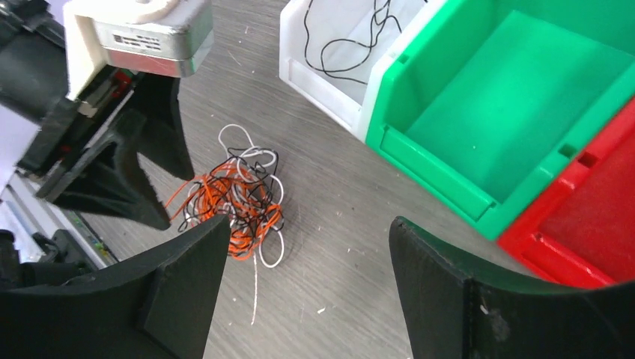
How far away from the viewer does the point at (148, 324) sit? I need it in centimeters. 7.8
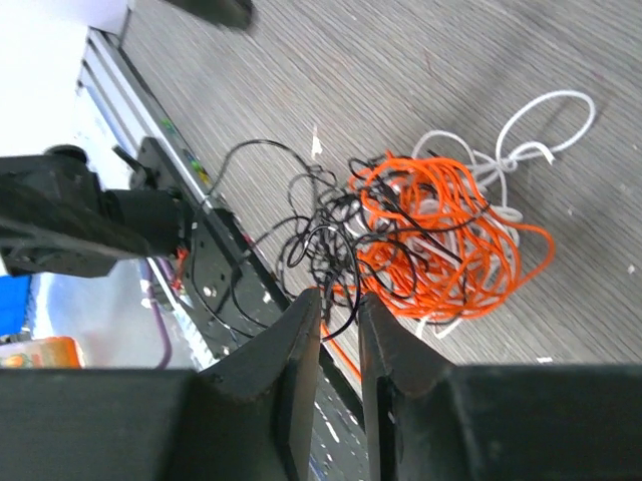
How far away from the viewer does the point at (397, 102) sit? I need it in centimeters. 25.1
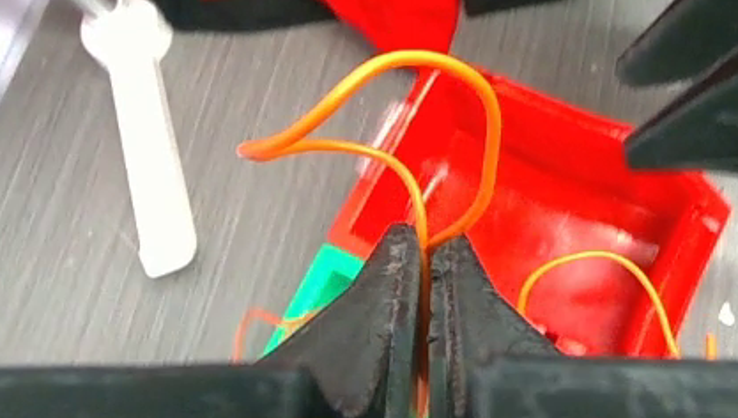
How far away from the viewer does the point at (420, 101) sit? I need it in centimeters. 41.1
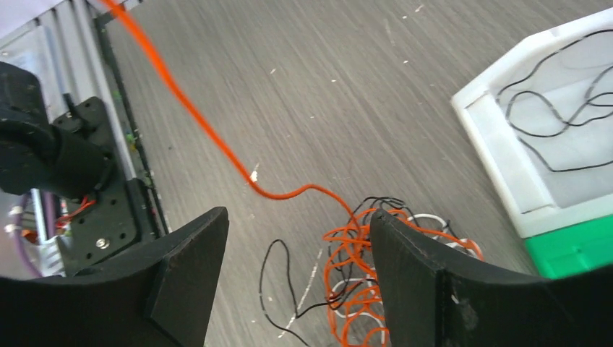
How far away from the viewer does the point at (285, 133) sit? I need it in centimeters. 31.4
